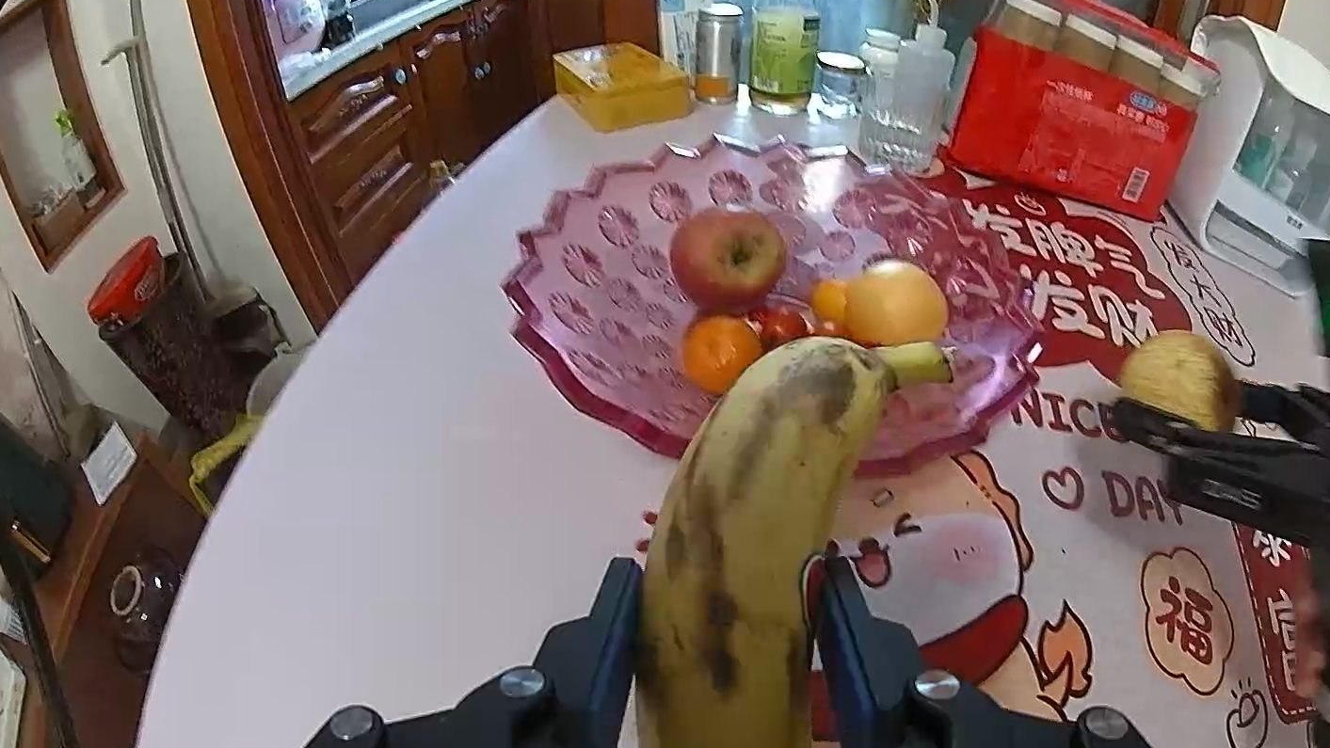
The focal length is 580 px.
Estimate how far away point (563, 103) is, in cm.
56.8
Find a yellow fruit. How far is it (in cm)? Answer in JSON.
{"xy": [895, 306], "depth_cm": 27.3}
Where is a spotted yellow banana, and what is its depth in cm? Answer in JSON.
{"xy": [731, 619], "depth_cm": 9.1}
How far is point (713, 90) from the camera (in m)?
0.563
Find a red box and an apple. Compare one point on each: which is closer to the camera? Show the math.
Red box: at (1072, 111), depth ≈ 41.2 cm
Apple: at (729, 261), depth ≈ 30.3 cm
Comparison: 30.3 < 41.2
Closer: apple
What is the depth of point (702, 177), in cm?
35.7
